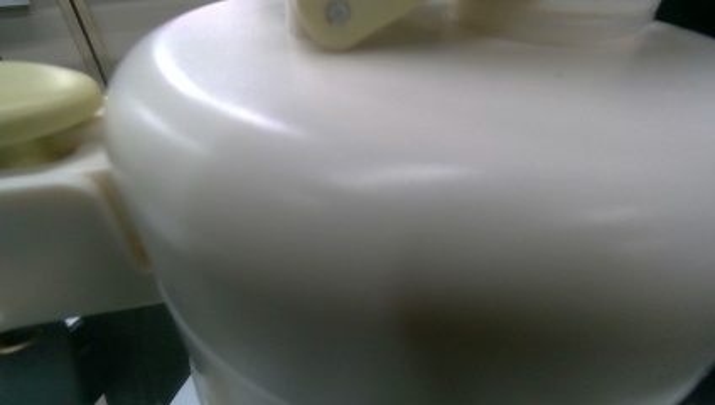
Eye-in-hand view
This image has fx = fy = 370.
Judging by eye, point 81,58 is 108.4 cm from the camera.
Point 48,63 is at a depth of 103.7 cm.
Point 81,58 lies at a distance from point 48,63 of about 8.3 cm.
Measured from the camera, point 152,26 is 116.8 cm away.
